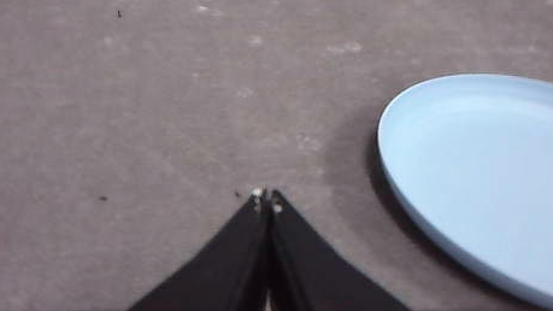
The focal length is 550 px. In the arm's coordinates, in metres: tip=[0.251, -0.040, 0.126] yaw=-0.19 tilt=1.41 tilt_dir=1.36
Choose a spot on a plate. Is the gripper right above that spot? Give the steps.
Plate: pixel (529, 182)
Going straight down, the gripper lands: below the picture
Gap right in the picture ≈ 0.171 m
Gap up in the picture ≈ 0.164 m
Picture right, in the arm's axes = (cos(yaw), sin(yaw)) = (cos(-0.19), sin(-0.19)) = (0.982, -0.189)
Picture up, in the arm's axes = (-sin(yaw), cos(yaw)) = (0.189, 0.982)
Move = gap right × picture right + gap up × picture up = 0.171 × (0.982, -0.189) + 0.164 × (0.189, 0.982) = (0.199, 0.129) m
Target = tip + move = (0.251, -0.040) + (0.199, 0.129) = (0.450, 0.089) m
Length of the move = √(0.199² + 0.129²) = 0.237 m
Lined up (within 0.02 m)? 0.237 ≥ 0.02, so no
